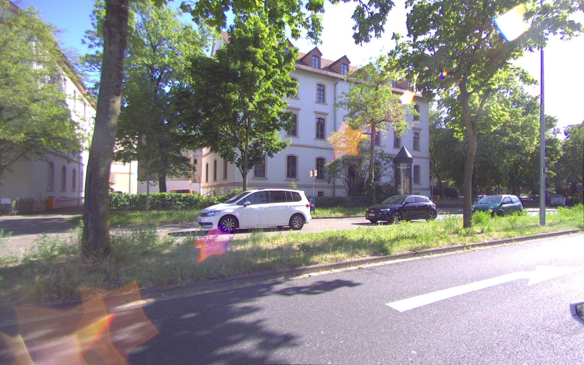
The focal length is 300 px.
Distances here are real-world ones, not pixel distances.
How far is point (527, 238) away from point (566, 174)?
49.9 m

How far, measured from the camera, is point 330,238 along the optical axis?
7657 mm

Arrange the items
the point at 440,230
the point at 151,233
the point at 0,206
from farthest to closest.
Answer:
1. the point at 0,206
2. the point at 440,230
3. the point at 151,233

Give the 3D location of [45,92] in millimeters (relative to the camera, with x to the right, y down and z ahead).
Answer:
(-14348, -5088, 17295)

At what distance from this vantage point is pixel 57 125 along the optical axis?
18.9 metres

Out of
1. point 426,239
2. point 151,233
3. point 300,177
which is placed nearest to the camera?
point 151,233

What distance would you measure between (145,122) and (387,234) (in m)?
12.6

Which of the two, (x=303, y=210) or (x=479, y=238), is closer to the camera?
(x=479, y=238)

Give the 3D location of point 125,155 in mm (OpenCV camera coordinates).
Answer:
(-8293, -1357, 14696)

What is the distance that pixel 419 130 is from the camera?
39637 millimetres

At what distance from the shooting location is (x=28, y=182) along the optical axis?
2080 centimetres

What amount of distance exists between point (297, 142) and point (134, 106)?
17.5 meters

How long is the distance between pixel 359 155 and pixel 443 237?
2298cm

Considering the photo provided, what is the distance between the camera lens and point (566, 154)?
49084 millimetres

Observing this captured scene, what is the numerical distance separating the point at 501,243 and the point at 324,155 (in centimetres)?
2444

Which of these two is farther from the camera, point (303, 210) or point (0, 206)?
point (0, 206)

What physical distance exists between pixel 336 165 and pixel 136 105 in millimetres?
21480

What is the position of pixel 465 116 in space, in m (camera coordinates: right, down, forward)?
(5.44, -2.07, 9.50)

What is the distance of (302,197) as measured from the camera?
1221cm

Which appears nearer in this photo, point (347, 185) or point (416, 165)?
point (347, 185)

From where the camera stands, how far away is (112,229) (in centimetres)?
491

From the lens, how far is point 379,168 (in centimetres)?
3151

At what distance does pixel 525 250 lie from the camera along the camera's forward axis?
24.5ft
